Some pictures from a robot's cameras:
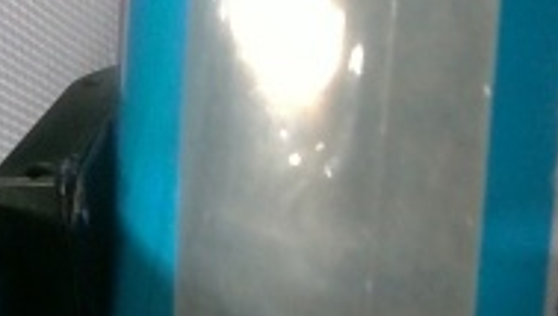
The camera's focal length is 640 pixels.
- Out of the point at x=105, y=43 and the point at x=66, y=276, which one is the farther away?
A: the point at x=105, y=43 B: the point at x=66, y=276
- A
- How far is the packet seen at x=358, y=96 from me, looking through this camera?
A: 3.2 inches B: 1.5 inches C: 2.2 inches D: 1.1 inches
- C
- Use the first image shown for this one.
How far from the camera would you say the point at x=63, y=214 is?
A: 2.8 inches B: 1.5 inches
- A
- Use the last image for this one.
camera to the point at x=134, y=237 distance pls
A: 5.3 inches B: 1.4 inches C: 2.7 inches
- C
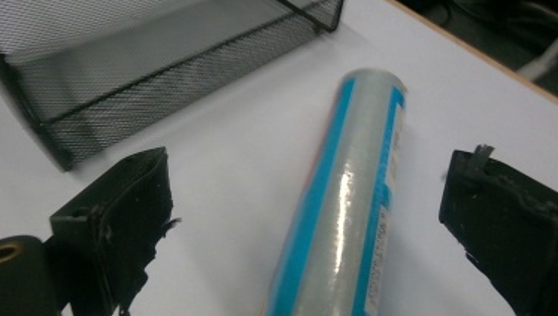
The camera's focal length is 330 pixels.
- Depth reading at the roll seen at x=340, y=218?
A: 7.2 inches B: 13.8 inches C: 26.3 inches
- A
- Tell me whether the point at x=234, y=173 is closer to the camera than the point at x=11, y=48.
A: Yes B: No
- A
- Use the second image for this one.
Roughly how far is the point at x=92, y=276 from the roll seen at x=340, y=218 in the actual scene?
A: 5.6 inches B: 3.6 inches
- A
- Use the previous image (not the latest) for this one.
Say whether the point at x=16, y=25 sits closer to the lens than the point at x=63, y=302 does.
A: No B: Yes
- A
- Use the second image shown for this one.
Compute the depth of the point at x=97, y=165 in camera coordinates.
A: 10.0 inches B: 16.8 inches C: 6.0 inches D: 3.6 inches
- A
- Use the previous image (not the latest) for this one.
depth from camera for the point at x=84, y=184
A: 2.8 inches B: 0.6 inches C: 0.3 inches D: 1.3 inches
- A
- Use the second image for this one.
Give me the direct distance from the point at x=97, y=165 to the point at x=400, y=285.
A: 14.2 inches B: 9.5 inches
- B
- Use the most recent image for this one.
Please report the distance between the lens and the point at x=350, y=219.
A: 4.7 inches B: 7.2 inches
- B
